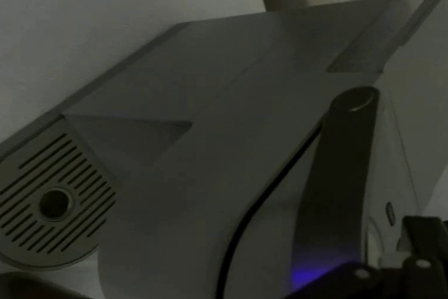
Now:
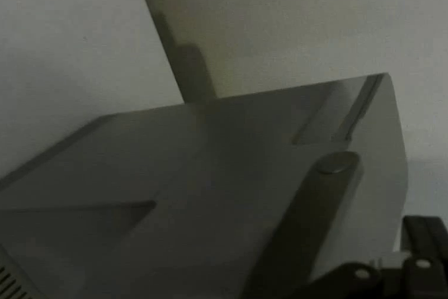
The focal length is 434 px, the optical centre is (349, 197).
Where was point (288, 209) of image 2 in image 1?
[295, 145]
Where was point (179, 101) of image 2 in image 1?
[260, 9]
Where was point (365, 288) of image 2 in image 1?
on the gripper
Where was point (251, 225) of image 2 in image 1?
[257, 158]
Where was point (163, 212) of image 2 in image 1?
[194, 133]
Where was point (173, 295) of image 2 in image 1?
[176, 218]
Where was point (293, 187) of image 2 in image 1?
[308, 121]
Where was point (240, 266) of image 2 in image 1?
[233, 199]
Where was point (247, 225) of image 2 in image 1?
[253, 158]
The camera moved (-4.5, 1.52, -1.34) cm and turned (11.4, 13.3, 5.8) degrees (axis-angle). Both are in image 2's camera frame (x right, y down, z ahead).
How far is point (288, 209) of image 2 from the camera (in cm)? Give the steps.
Same point in image 1: (295, 145)
Lens distortion: small
Corrected for the turn = (295, 145) rotated by (-11.4, -13.3, -5.8) degrees = (187, 243)
Shift in x = 187 − 288 = -101 px
Pixels from centre = 187 − 349 = -162 px
Depth = (focal length × move right − pixels from centre × move ahead) / shift = (434 × (-4.5) − (-162) × (-1.34)) / (-101) = (-1953 − 217.08) / (-101) = -2170.08 / (-101) = 21.5 cm
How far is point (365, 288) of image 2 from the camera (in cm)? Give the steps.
Same point in image 1: it moves with the camera, so can't triangulate
Depth by eye ≈ 11.4 cm
